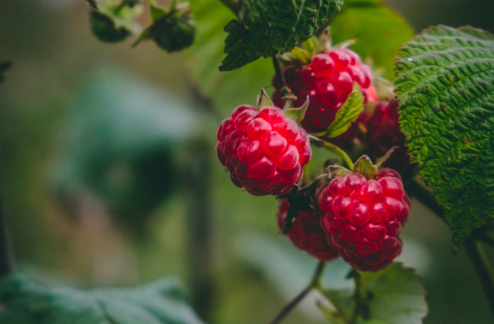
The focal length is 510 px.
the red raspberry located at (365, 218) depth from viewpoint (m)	0.095
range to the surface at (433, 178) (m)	0.094
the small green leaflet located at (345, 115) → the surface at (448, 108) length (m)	0.020
